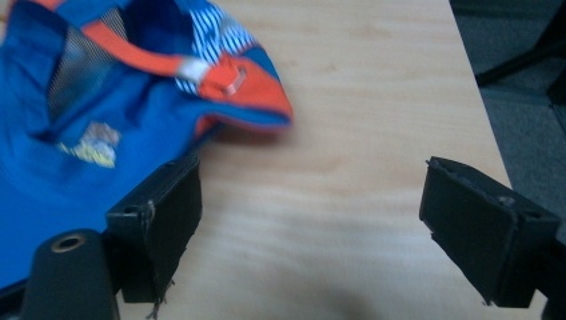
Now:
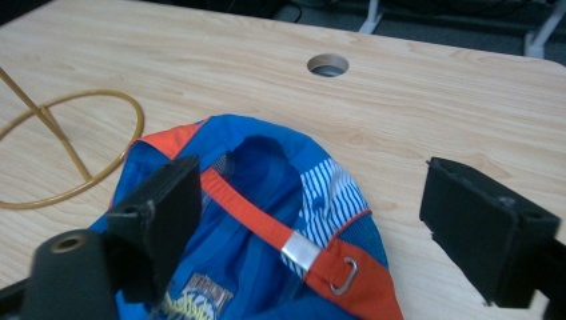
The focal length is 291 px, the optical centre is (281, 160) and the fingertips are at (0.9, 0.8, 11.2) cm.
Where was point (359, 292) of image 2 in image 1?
[250, 87]
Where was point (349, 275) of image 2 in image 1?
[239, 77]
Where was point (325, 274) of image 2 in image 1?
[217, 80]
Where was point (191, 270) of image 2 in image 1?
[87, 119]
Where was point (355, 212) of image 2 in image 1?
[246, 42]
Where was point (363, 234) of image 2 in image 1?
[254, 55]
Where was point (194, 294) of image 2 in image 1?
[92, 140]
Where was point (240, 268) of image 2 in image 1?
[142, 113]
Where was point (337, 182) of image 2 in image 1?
[227, 24]
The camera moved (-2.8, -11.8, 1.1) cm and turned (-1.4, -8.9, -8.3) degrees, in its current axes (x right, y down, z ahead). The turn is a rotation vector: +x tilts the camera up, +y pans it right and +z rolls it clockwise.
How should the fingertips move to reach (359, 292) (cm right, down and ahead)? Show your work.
In image 1: (250, 87)
Lens distortion: small
With the camera's turn undone = (250, 87) rotated by (1.4, 8.9, 8.3) degrees = (307, 79)
Parallax in y = 79 - 292 = -213 px
Pixels from centre = 79 - 160 = -81 px
Depth = (focal length * move down - pixels from centre * move ahead) / parallax = (291 * (-11.8) - (-81) * 1.1) / (-213) = (-3433.8 - (-89.1)) / (-213) = -3344.7 / (-213) = 15.7 cm
Right of the camera = (x - centre x) * depth / focal length = (359 - 281) * 15.7 / 291 = 4.2 cm
Down from the camera = (y - centre y) * depth / focal length = (292 - 160) * 15.7 / 291 = 7.1 cm
From the fingertips = (right, down, depth) - fingertips = (4.2, 7.1, 15.7) - (0.9, 0.8, 11.2) = (3.3, 6.3, 4.5) cm
Between the fingers? no
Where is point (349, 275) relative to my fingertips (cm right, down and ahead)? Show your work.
In image 1: (239, 77)
Lens distortion: small
With the camera's turn undone = (239, 77) rotated by (1.4, 8.9, 8.3) degrees = (297, 68)
Parallax in y = 68 - 275 = -207 px
Pixels from centre = 68 - 160 = -92 px
Depth = (focal length * move down - pixels from centre * move ahead) / parallax = (291 * (-11.8) - (-92) * 1.1) / (-207) = (-3433.8 - (-101.2)) / (-207) = -3332.6 / (-207) = 16.1 cm
Right of the camera = (x - centre x) * depth / focal length = (349 - 281) * 16.1 / 291 = 3.8 cm
Down from the camera = (y - centre y) * depth / focal length = (275 - 160) * 16.1 / 291 = 6.4 cm
From the fingertips = (right, down, depth) - fingertips = (3.8, 6.4, 16.1) - (0.9, 0.8, 11.2) = (2.9, 5.6, 4.9) cm
Between the fingers? no
